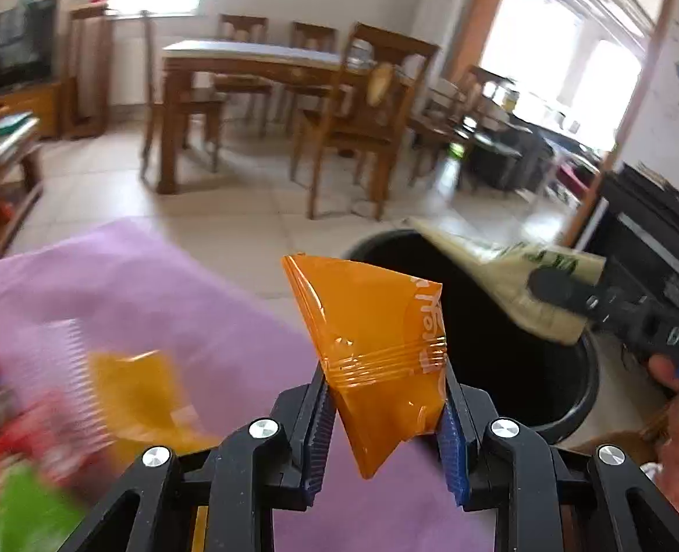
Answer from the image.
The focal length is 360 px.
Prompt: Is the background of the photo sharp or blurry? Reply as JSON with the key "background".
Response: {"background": "blurry"}

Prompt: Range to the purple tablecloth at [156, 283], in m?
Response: 0.26 m.

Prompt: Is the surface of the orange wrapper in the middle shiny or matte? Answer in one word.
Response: Shiny

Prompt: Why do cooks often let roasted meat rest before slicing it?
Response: Resting helps the meat keep more of its juices when it is cut.

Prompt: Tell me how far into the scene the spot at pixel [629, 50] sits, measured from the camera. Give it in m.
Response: 2.67 m.

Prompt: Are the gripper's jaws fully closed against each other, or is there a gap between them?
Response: There is a gap between the jaws, so the gripper is partly open.

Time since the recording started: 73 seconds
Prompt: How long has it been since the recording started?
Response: It has been 73 seconds since the recording started.

